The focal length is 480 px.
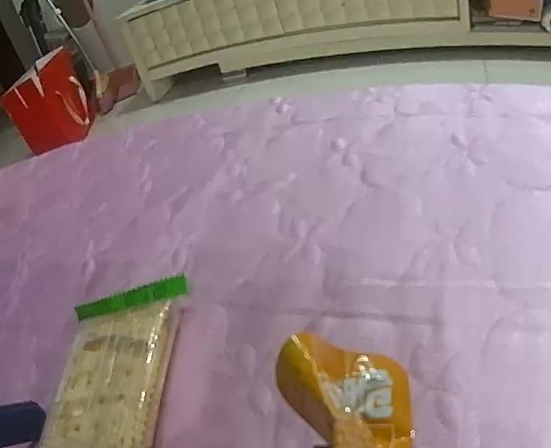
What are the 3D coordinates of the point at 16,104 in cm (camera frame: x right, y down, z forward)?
(-90.3, -45.8, 143.8)

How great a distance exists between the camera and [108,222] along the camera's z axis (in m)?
0.299

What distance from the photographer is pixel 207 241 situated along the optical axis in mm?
246

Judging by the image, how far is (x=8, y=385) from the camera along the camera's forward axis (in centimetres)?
22.3

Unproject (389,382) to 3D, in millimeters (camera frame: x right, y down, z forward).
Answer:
(30, 41, 116)

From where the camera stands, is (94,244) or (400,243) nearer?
(400,243)

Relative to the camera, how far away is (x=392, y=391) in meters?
0.114

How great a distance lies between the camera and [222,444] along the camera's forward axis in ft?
0.514

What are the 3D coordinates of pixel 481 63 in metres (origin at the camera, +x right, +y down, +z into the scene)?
(0.557, -0.495, 1.233)

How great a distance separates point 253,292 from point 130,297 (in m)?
0.058

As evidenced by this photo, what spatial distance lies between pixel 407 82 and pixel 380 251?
3.770ft

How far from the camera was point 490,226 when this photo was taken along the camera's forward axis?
0.634 ft

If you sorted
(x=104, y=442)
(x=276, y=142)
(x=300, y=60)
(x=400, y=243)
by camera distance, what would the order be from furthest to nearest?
(x=300, y=60) → (x=276, y=142) → (x=400, y=243) → (x=104, y=442)

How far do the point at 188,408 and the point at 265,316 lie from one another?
0.049m

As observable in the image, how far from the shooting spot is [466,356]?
15.1 cm

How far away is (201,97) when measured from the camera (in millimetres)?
1571

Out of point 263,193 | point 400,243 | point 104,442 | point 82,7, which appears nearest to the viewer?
point 104,442

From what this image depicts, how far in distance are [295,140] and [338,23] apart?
1.213 m

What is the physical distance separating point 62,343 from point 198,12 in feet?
4.694

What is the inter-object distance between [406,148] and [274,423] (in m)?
0.166

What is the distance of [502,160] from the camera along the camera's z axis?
0.739 feet

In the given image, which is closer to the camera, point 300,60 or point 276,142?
point 276,142
